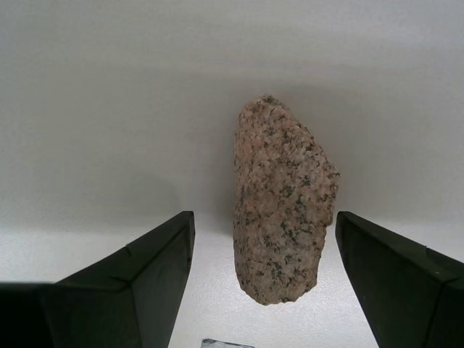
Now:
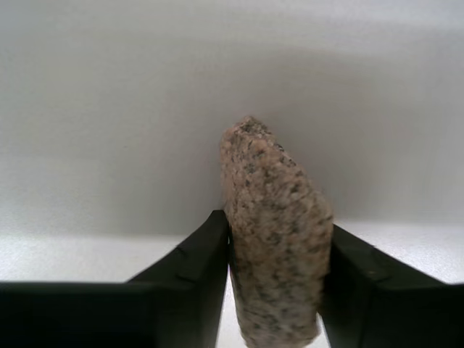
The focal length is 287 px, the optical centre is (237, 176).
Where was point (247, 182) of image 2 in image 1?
[265, 143]
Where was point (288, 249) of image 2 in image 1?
[298, 200]
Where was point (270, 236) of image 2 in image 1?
[283, 189]
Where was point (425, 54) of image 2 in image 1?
[420, 63]
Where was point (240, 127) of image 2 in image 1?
[262, 99]
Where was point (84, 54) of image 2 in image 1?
[127, 22]
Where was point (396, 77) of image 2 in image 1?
[395, 80]
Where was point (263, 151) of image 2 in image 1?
[284, 116]
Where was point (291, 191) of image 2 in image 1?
[306, 149]
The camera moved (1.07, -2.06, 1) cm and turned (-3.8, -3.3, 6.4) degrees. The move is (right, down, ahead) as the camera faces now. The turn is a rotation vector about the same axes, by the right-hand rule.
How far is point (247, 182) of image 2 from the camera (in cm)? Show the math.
In image 1: (265, 143)
Lens distortion: small
Corrected for the turn = (265, 143) rotated by (3.8, 3.3, -6.4) degrees = (277, 119)
Parallax in y = 119 - 182 = -63 px
Pixels from centre = 119 - 176 = -57 px
Depth = (focal length * move down - pixels from centre * move ahead) / parallax = (287 * (-2.06) - (-57) * 1) / (-63) = (-591.22 - (-57)) / (-63) = -534.22 / (-63) = 8.5 cm
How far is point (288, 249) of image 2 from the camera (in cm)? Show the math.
In image 1: (298, 200)
Lens distortion: small
Corrected for the turn = (298, 200) rotated by (3.8, 3.3, -6.4) degrees = (317, 173)
Parallax in y = 173 - 249 = -76 px
Pixels from centre = 173 - 176 = -3 px
Depth = (focal length * move down - pixels from centre * move ahead) / parallax = (287 * (-2.06) - (-3) * 1) / (-76) = (-591.22 - (-3)) / (-76) = -588.22 / (-76) = 7.7 cm
